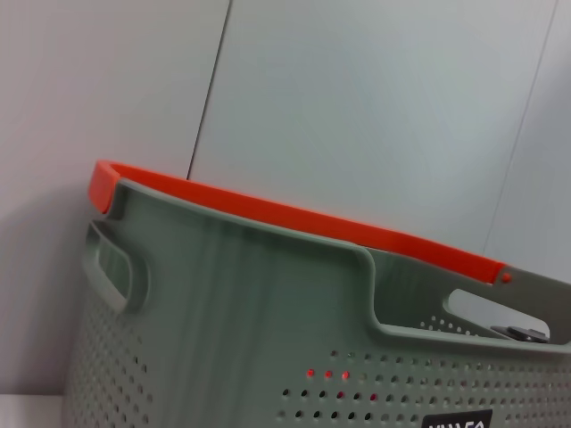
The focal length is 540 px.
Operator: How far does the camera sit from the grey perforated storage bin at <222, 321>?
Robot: 23.8 centimetres
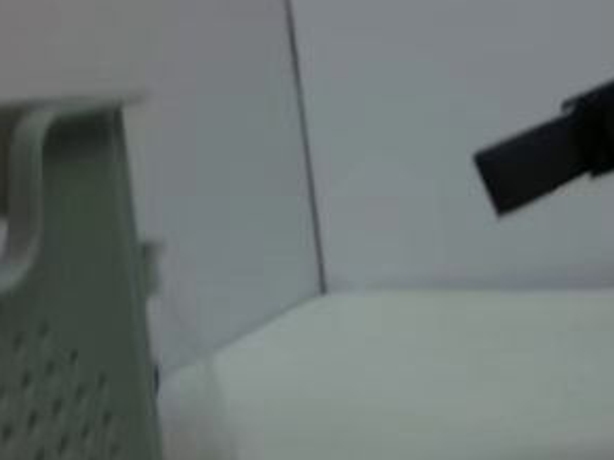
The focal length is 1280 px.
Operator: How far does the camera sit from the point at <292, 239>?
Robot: 92.6 centimetres
